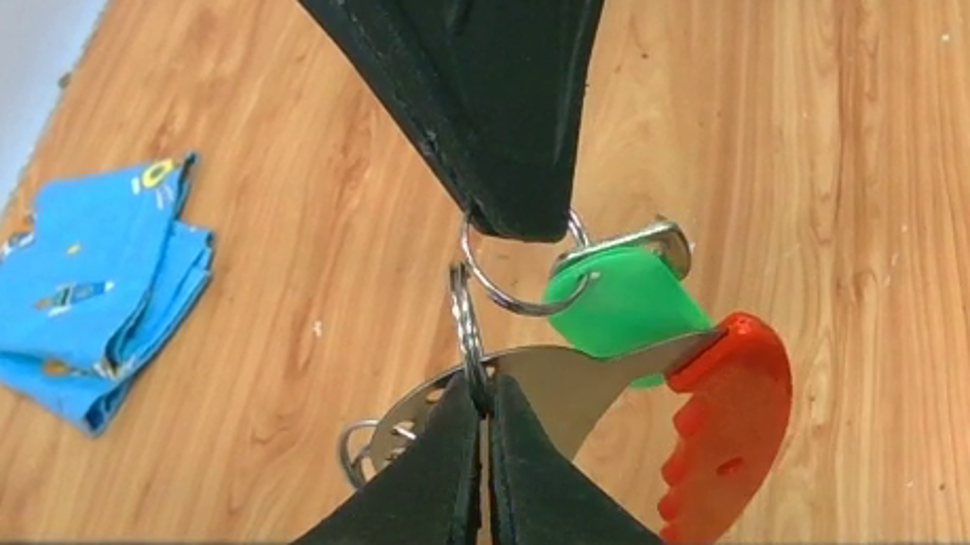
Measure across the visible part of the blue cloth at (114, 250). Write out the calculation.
Real size: about 18.5 cm
Edge pixels: (17, 388), (177, 162)
Apparent size = sqrt((177 - 17)^2 + (388 - 162)^2) = 277 px
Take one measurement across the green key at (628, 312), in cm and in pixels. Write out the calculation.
Real size: about 1.8 cm
Edge pixels: (609, 250), (639, 347)
Apparent size = sqrt((639 - 609)^2 + (347 - 250)^2) = 102 px
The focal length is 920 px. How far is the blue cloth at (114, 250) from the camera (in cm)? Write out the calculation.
Distance from the camera = focal length * real size / apparent size = 920 * 18.5 / 277 = 61.4 cm
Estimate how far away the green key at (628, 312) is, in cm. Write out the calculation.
Distance from the camera = focal length * real size / apparent size = 920 * 1.8 / 102 = 16.2 cm
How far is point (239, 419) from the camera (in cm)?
52.4
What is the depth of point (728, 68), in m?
0.50
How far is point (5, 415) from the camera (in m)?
0.61
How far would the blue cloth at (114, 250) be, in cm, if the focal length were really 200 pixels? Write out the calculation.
Distance from the camera = focal length * real size / apparent size = 200 * 18.5 / 277 = 13.4 cm
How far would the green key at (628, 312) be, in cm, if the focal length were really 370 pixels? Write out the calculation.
Distance from the camera = focal length * real size / apparent size = 370 * 1.8 / 102 = 6.5 cm
